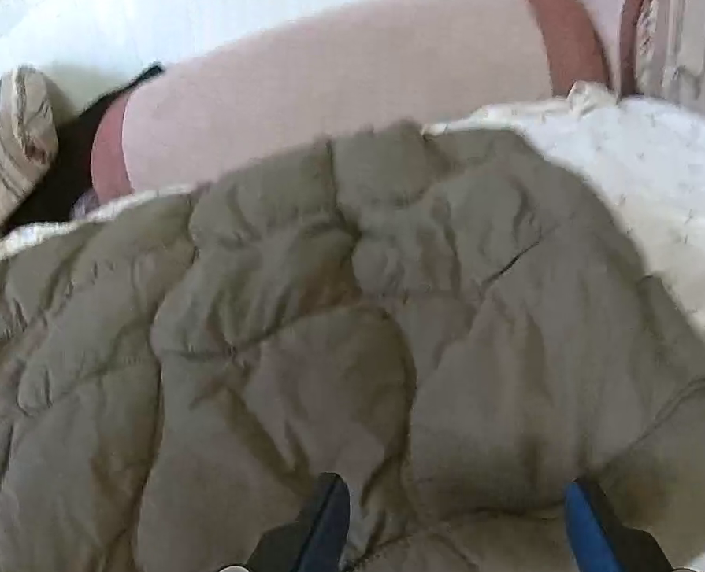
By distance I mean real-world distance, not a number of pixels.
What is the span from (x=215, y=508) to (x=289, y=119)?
1.907ft

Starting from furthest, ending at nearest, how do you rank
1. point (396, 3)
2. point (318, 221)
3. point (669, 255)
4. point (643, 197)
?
point (396, 3) → point (643, 197) → point (669, 255) → point (318, 221)

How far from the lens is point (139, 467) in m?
0.15

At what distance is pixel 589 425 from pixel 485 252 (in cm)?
9.6

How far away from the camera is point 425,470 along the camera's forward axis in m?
0.13

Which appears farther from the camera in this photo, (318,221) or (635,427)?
(318,221)

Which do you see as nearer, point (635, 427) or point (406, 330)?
point (635, 427)

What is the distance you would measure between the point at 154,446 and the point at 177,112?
613 millimetres

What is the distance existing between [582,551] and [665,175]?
425 millimetres

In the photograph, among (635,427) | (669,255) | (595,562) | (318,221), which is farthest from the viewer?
(669,255)

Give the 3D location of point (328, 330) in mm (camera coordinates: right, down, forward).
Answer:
(-9, 16, 175)

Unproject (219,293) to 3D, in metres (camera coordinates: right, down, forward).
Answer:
(-0.058, 0.002, 0.205)

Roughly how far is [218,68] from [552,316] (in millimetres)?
662

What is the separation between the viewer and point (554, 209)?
20.8 cm

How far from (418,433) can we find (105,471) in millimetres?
115

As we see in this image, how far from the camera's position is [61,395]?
0.18m

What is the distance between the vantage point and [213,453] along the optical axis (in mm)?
149

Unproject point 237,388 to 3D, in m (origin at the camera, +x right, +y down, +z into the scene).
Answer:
(-0.041, 0.034, 0.163)

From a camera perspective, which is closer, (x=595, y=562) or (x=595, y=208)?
(x=595, y=562)

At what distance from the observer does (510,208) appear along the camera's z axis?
0.22 m

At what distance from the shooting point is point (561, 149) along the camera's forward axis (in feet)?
1.56

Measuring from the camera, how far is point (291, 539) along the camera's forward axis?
83 millimetres

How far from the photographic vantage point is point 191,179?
668mm
